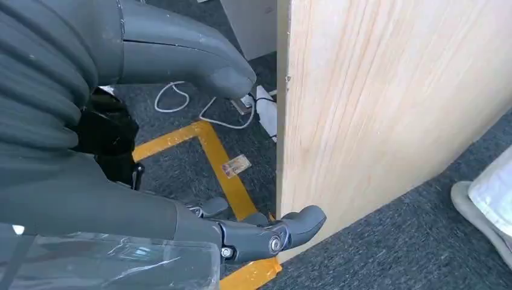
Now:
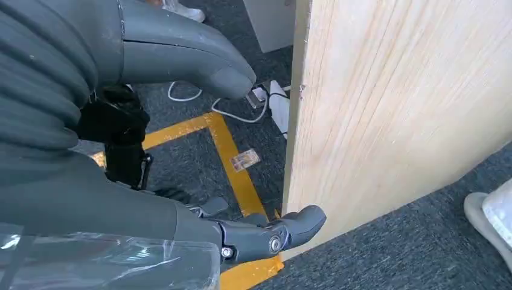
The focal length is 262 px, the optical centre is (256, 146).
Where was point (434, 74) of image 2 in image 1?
[410, 63]
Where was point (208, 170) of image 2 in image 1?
[200, 178]
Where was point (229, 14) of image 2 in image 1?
[211, 24]
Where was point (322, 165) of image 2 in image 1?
[312, 159]
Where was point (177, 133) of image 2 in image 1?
[166, 143]
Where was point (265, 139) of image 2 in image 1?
[255, 144]
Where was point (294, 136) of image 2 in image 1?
[283, 130]
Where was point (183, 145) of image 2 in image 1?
[173, 155]
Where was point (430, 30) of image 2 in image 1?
[403, 20]
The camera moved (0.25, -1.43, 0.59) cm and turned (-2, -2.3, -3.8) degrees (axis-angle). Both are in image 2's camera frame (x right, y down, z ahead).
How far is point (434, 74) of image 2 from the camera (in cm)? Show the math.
Match in image 1: (410, 63)
Lens distortion: small
Corrected for the turn = (410, 63) rotated by (2, 2.3, 3.8) degrees = (432, 62)
Disparity in y = 62 - 74 = -12 px
Pixels from centre = 62 - 146 = -84 px
Depth = (focal length * move down - pixels from centre * move ahead) / disparity = (262 * (-1.43) - (-84) * 0.59) / (-12) = (-374.66 - (-49.56)) / (-12) = -325.1 / (-12) = 27.1 cm
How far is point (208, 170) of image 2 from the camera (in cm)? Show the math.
Match in image 1: (200, 178)
Lens distortion: small
Corrected for the turn = (200, 178) rotated by (2, 2.3, 3.8) degrees = (209, 165)
Disparity in y = 165 - 170 = -5 px, too small to triangulate
Estimated depth: about 79.3 cm
